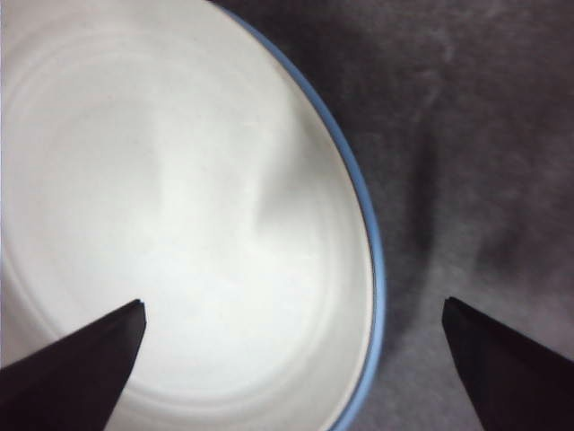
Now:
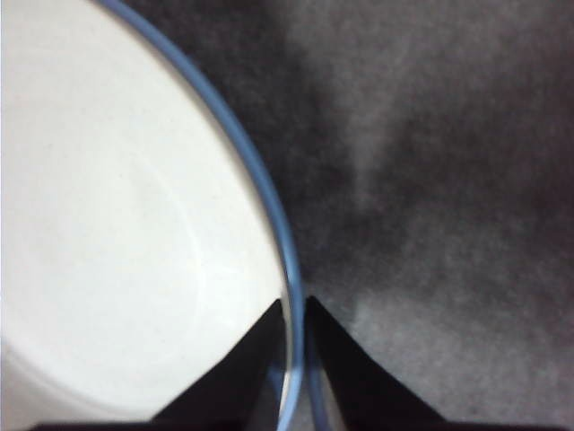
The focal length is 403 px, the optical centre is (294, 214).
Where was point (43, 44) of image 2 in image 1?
out of view
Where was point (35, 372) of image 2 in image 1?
out of view
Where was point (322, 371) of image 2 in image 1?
on the gripper
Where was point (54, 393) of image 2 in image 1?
out of view
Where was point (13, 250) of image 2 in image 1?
out of view
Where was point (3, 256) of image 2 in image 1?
out of view
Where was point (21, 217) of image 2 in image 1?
out of view
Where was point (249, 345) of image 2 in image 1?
on the gripper
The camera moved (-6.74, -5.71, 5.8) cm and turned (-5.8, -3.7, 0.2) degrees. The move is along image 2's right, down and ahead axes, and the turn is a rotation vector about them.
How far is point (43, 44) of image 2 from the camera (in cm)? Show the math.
In image 1: out of view, so can't triangulate
Depth by eye ~ 13.5 cm
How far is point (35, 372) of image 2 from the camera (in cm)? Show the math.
In image 1: out of view, so can't triangulate
Depth by eye ~ 20.3 cm
